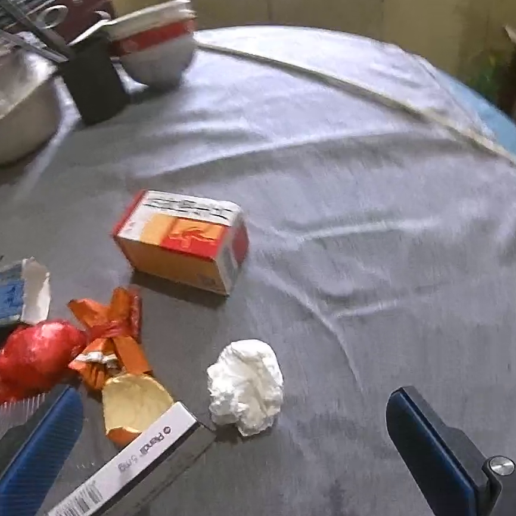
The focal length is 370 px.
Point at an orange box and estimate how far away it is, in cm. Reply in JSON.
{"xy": [182, 241], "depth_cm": 23.3}
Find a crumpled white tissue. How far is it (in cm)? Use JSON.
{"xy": [247, 387], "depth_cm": 19.5}
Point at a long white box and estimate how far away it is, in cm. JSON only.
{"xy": [130, 471], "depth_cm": 16.1}
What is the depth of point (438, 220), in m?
0.266
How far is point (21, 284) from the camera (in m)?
0.249
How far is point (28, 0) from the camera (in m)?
0.594
